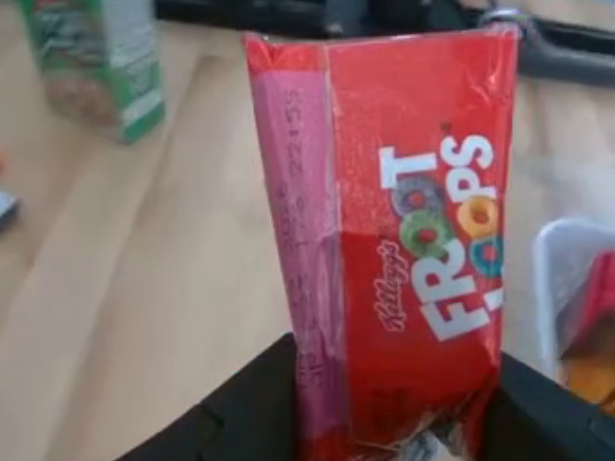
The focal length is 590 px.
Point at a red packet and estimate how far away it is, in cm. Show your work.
Location: (382, 110)
Opposite edges: (282, 260), (503, 252)
Span in pixels = sqrt((503 - 282)^2 + (260 - 252)^2) = 221 px
True span ≈ 3.1 cm
Depth = focal length * true span / span in pixels = 590 * 3.1 / 221 = 8.3 cm
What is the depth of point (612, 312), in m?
0.241
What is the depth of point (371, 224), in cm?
8.2
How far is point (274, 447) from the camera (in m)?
0.074
